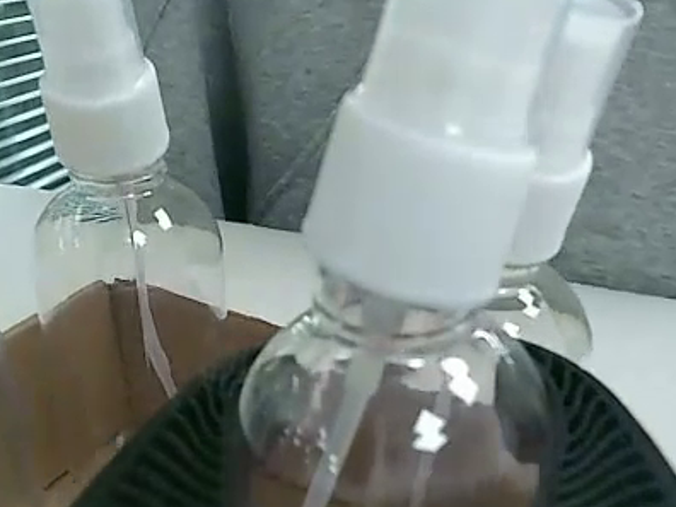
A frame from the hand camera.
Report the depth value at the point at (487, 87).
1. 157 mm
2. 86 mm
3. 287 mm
2
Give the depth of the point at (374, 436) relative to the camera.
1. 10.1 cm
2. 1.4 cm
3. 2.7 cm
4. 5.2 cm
1
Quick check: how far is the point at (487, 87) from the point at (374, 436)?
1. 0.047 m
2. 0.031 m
1
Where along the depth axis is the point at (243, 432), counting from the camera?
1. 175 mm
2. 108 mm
2
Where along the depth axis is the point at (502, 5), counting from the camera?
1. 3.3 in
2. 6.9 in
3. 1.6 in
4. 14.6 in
1
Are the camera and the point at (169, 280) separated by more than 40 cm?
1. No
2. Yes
1
